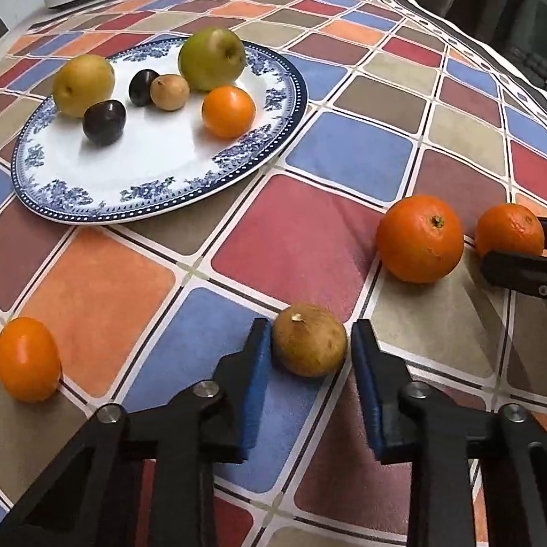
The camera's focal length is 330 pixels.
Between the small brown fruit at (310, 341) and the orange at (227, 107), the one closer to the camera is the small brown fruit.
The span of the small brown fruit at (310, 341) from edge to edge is 1.0 in.
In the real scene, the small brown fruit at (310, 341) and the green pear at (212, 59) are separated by 7.4 in, point to point.
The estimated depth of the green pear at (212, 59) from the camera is 7.4 in.
